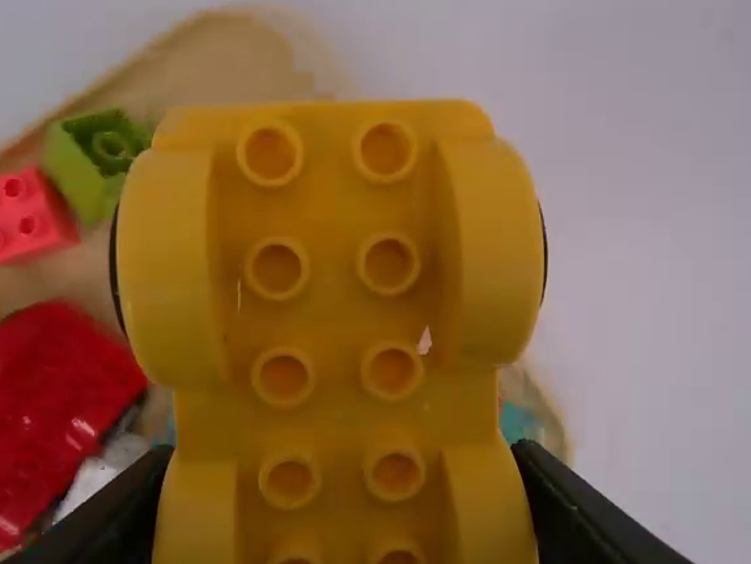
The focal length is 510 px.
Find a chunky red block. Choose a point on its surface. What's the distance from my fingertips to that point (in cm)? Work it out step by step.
Where the fingertips would meet: pixel (348, 471), depth ≈ 9.5 cm
Chunky red block: pixel (18, 219), depth ≈ 20.4 cm
Ahead = object depth - fingertip depth = 20.4 - 9.5 = 10.9 cm
Right of the fingertips ≈ -13.2 cm
Down from the fingertips ≈ -6.2 cm
Straight-line distance = sqrt(ahead^2 + right^2 + down^2) = sqrt(10.9^2 + (-13.2)^2 + (-6.2)^2) = 18.2 cm
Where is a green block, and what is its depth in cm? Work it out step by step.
Location: (92, 149)
Opposite edges: (66, 198), (113, 110)
Span in pixels = sqrt((113 - 66)^2 + (198 - 110)^2) = 100 px
True span ≈ 4.1 cm
Distance = focal length * true span / span in pixels = 510 * 4.1 / 100 = 20.9 cm
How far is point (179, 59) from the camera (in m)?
0.225
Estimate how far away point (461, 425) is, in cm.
7.8
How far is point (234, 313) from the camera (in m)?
0.074
